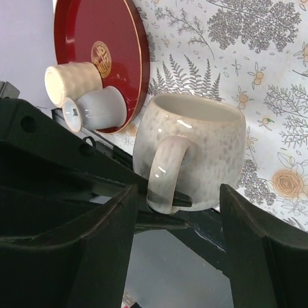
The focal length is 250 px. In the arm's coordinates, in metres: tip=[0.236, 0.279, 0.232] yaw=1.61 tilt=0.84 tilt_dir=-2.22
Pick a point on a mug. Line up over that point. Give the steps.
Mug: pixel (197, 144)
Going straight down, the gripper lands at: (210, 171)
Gap right in the picture ≈ -0.010 m
Gap up in the picture ≈ 0.017 m
Picture right, in the arm's axes = (cos(yaw), sin(yaw)) = (cos(1.61), sin(1.61)) = (-0.039, 0.999)
Picture up, in the arm's axes = (-sin(yaw), cos(yaw)) = (-0.999, -0.039)
Move = gap right * picture right + gap up * picture up = -0.010 * (-0.039, 0.999) + 0.017 * (-0.999, -0.039) = (-0.017, -0.011) m
Goal = tip + move = (0.236, 0.279) + (-0.017, -0.011) = (0.219, 0.268) m
Distance to move = sqrt((-0.017)^2 + (-0.011)^2) = 0.02025 m
Lined up before moving (within 0.02 m)? 0.02025 >= 0.02, so no
